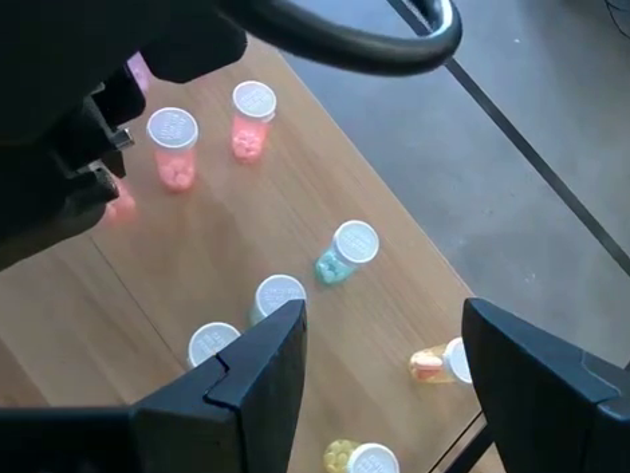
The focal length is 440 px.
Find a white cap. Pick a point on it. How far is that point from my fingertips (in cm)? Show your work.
Where the fingertips would meet: pixel (392, 315), depth: about 10.9 cm
White cap: pixel (173, 126), depth: about 24.3 cm
Ahead = object depth - fingertip depth = 24.3 - 10.9 = 13.4 cm
Right of the fingertips: about -11.0 cm
Down from the fingertips: about -8.3 cm
Total distance = sqrt(ahead^2 + right^2 + down^2) = sqrt(13.4^2 + (-11.0)^2 + (-8.3)^2) = 19.2 cm
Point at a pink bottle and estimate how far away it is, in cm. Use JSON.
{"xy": [254, 98], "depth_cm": 26.6}
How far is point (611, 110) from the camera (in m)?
2.084
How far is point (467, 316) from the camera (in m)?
0.104
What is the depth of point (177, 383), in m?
0.064
